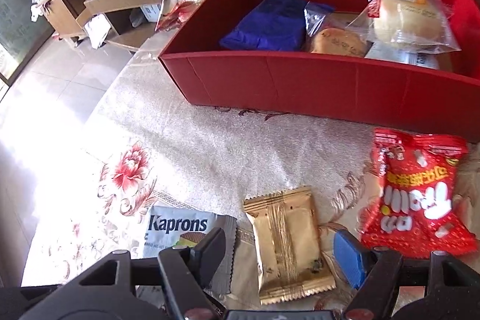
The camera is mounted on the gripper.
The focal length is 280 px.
The real width of the gold packet at (293,269) is roughly 0.043 metres.
Seen from the camera, the blue packet at (275,25) lies at a depth of 0.229 metres.
The blue packet at (275,25) lies at a distance from the red snack bag at (412,219) of about 0.200 metres.
